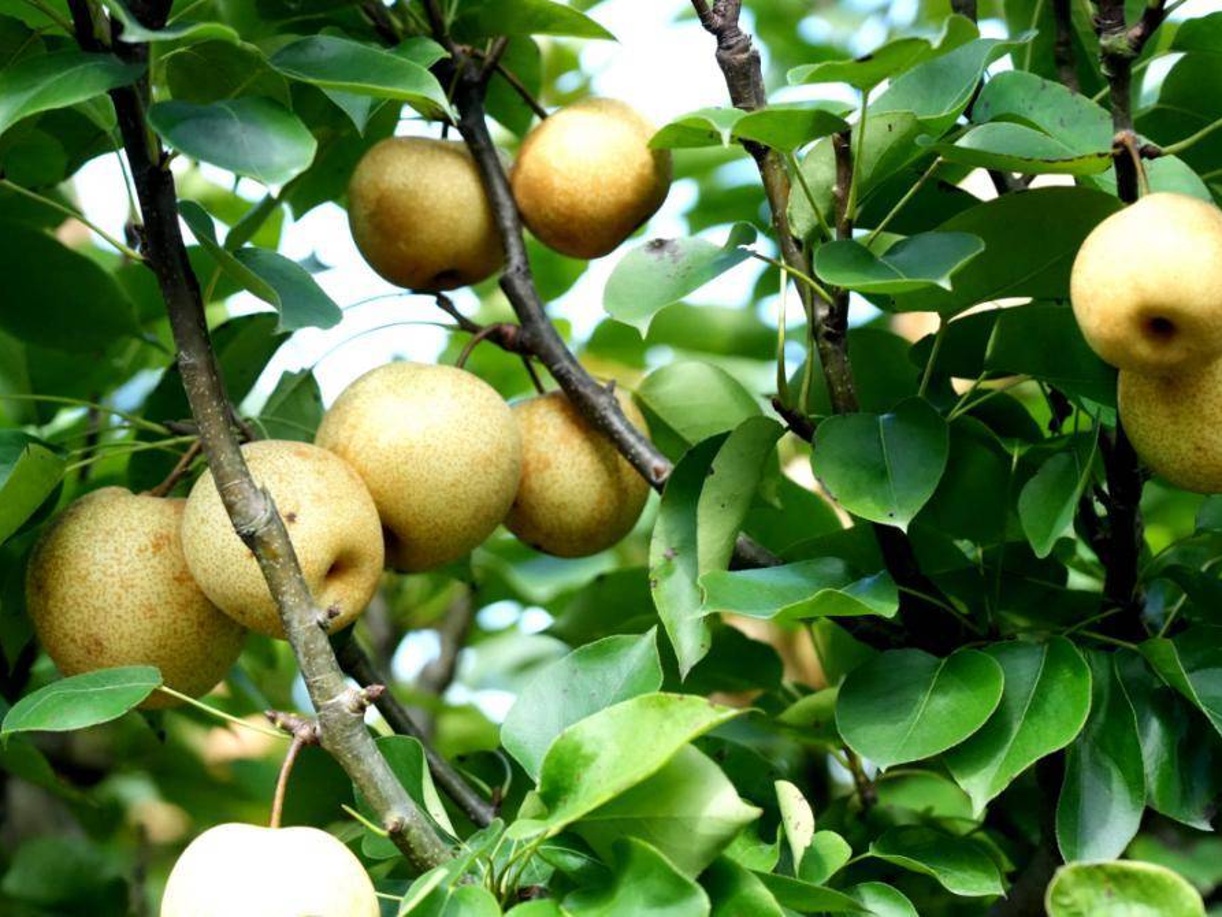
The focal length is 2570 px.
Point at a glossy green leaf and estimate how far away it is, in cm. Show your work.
Location: (1102, 775)
Endpoints: (1092, 861), (1111, 660)
Apparent size = sqrt((1111 - 1092)^2 + (861 - 660)^2) = 202 px
True size ≈ 7.6 cm
Depth = focal length * true size / apparent size = 2570 * 7.6 / 202 = 96.7 cm
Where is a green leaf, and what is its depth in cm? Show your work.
Location: (1017, 248)
Endpoints: (899, 311), (1109, 195)
Apparent size = sqrt((1109 - 899)^2 + (311 - 195)^2) = 240 px
True size ≈ 9.2 cm
Depth = focal length * true size / apparent size = 2570 * 9.2 / 240 = 98.5 cm
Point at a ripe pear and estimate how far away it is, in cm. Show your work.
Location: (127, 596)
Endpoints: (54, 523), (216, 683)
Apparent size = sqrt((216 - 54)^2 + (683 - 523)^2) = 228 px
True size ≈ 9.1 cm
Depth = focal length * true size / apparent size = 2570 * 9.1 / 228 = 102.6 cm
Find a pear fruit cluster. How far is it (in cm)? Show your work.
Location: (549, 189)
Endpoints: (351, 230), (668, 158)
Apparent size = sqrt((668 - 351)^2 + (230 - 158)^2) = 325 px
True size ≈ 14.7 cm
Depth = focal length * true size / apparent size = 2570 * 14.7 / 325 = 116.2 cm
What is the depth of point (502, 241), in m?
1.18
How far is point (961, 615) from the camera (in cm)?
104.5
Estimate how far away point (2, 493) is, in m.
0.96
